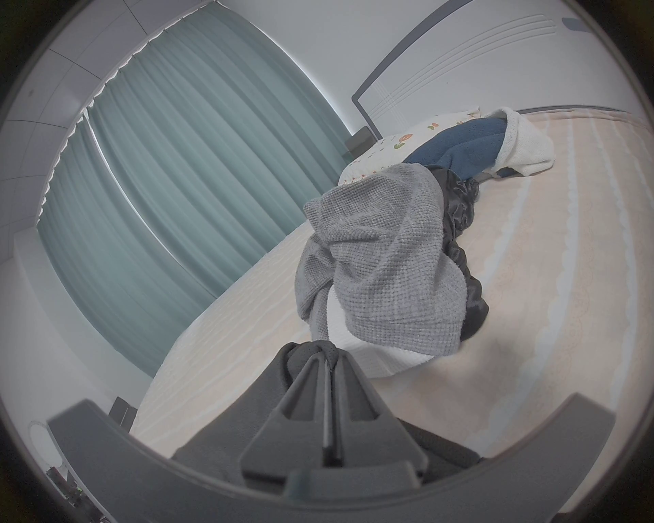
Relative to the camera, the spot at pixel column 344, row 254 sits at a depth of 6.2 inches.
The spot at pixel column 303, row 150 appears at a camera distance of 48.3 inches.
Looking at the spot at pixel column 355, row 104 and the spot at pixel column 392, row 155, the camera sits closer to the spot at pixel column 392, row 155.
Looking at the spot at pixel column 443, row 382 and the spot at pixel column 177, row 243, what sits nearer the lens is the spot at pixel column 443, row 382.
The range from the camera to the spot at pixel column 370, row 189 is 6.9 inches.
